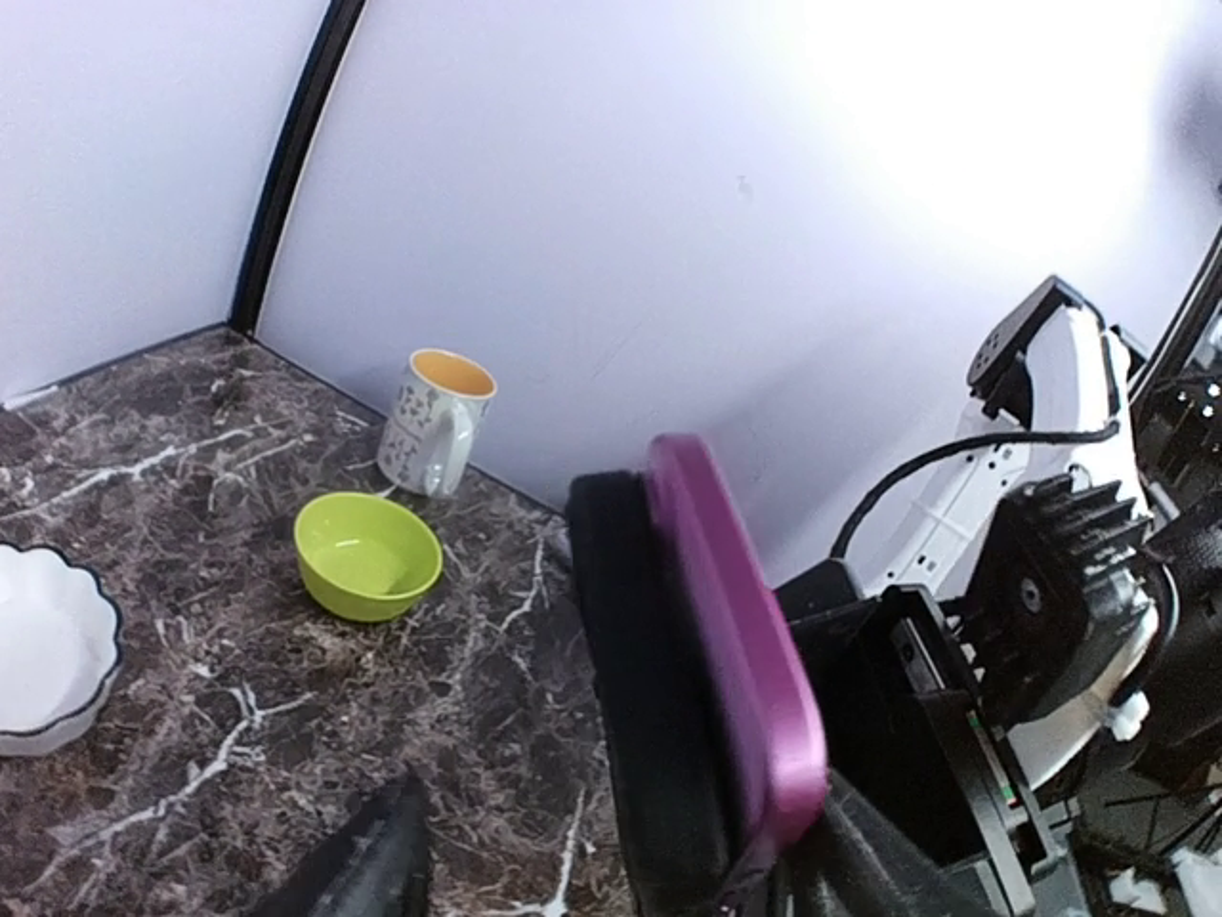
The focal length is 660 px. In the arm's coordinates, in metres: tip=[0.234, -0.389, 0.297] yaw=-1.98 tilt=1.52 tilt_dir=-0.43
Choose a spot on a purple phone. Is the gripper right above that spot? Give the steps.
Purple phone: pixel (760, 688)
Where the gripper would land: (610, 809)
Gap right in the image ≈ 0.001 m
Gap up in the image ≈ -0.005 m (measured parallel to the ground, though from here the point appears above the landing spot)
Image right, in the arm's axes = (cos(yaw), sin(yaw)) = (cos(-1.98), sin(-1.98)) = (-0.398, -0.917)
Image up, in the arm's axes = (-sin(yaw), cos(yaw)) = (0.917, -0.398)
Move = gap right × image right + gap up × image up = 0.001 × (-0.398, -0.917) + (-0.005) × (0.917, -0.398) = (-0.005, 0.001) m
Goal = tip + move = (0.234, -0.389) + (-0.005, 0.001) = (0.229, -0.388) m
Distance to move = √((-0.005)² + 0.001²) = 0.005 m
Lined up (within 0.02 m)? 0.005 < 0.02, so yes
